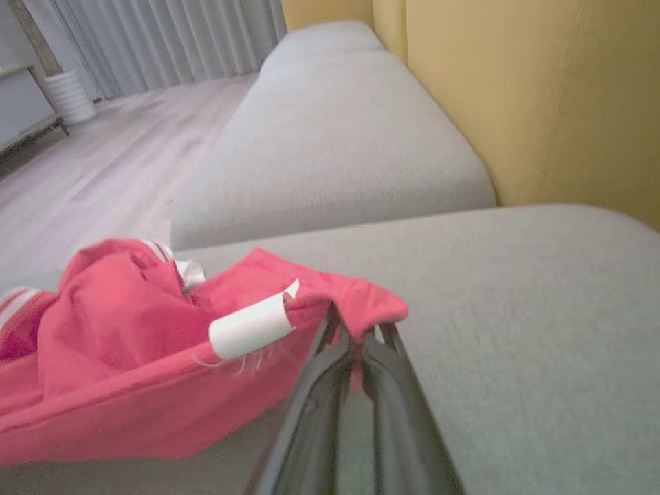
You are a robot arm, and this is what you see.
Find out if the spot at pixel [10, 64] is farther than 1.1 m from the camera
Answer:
Yes.
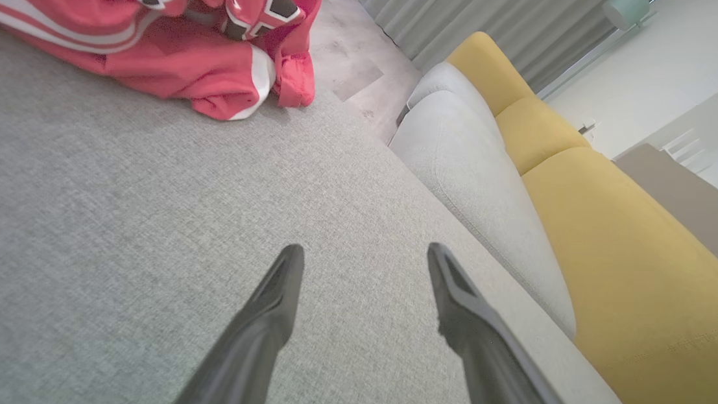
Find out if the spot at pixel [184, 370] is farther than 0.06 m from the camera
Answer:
Yes.
